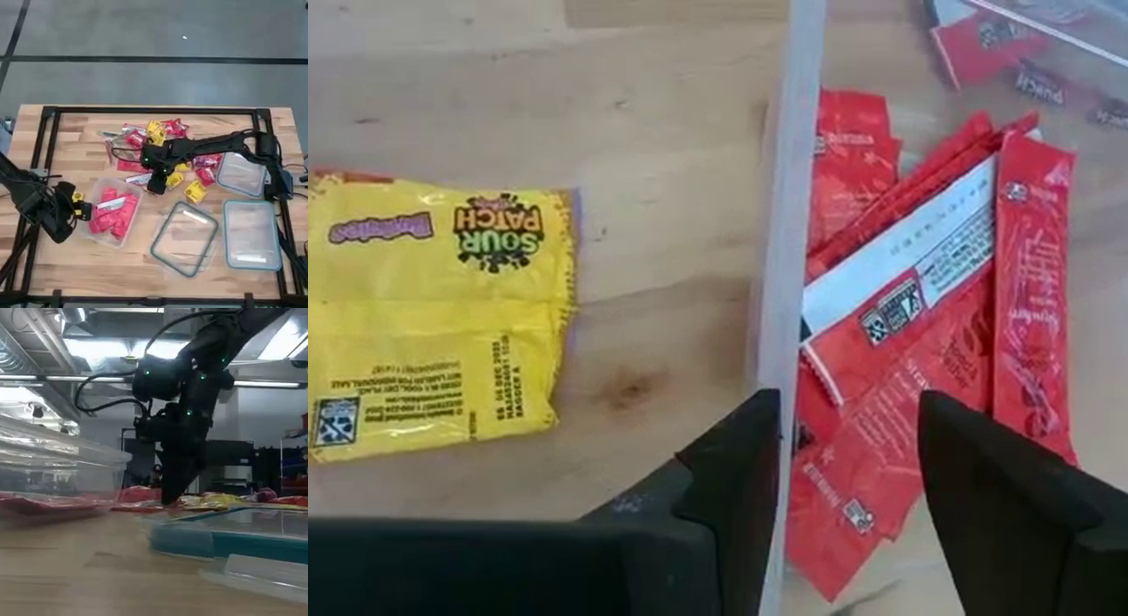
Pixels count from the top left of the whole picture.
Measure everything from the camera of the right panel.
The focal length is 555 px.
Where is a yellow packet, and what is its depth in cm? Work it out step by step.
Pixel: (418, 317)
Endpoints: (406, 450), (427, 186)
Apparent size = √((427 - 406)² + (450 - 186)²) = 265 px
True size ≈ 7.5 cm
Depth = focal length × true size / apparent size = 555 × 7.5 / 265 = 15.7 cm
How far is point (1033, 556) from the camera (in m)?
0.061
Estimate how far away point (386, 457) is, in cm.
15.9
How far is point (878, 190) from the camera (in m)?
0.216
